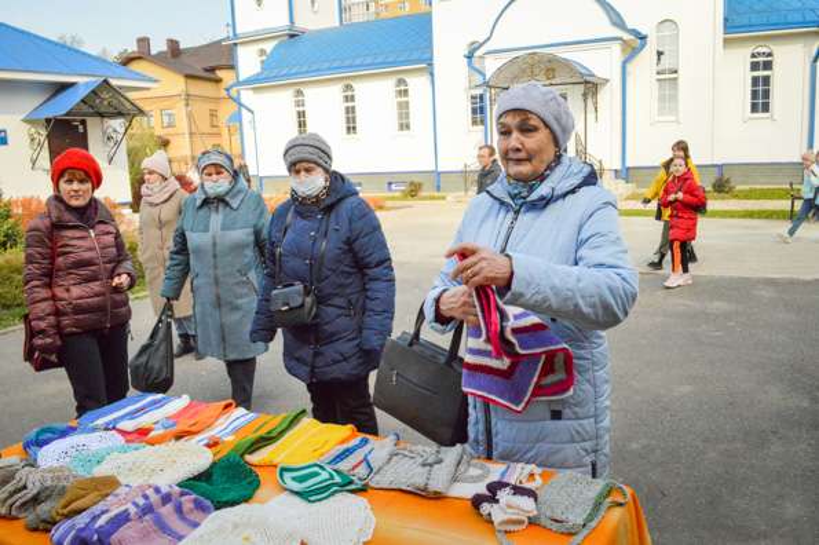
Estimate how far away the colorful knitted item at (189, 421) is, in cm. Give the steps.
Opposite edges: (144, 441), (234, 405)
True size ≈ 40.6 cm
Size in the image = √((234 - 144)² + (441 - 405)²) = 97 px
Focal length ≈ 750 px
Depth = focal length × true size / size in the image = 750 × 40.6 / 97 = 313.9 cm
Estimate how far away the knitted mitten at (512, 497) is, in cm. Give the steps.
Opposite edges: (483, 494), (537, 503)
True size ≈ 15.9 cm
Size in the image = √((537 - 483)² + (503 - 494)²) = 55 px
Depth = focal length × true size / size in the image = 750 × 15.9 / 55 = 216.8 cm
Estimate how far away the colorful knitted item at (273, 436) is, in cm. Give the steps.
Opposite edges: (231, 452), (306, 409)
True size ≈ 33.3 cm
Size in the image = √((306 - 231)² + (452 - 409)²) = 86 px
Depth = focal length × true size / size in the image = 750 × 33.3 / 86 = 290.4 cm
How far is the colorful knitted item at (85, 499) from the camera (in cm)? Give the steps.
Opposite edges: (52, 515), (116, 477)
True size ≈ 23.7 cm
Size in the image = √((116 - 52)² + (515 - 477)²) = 74 px
Depth = focal length × true size / size in the image = 750 × 23.7 / 74 = 240.2 cm
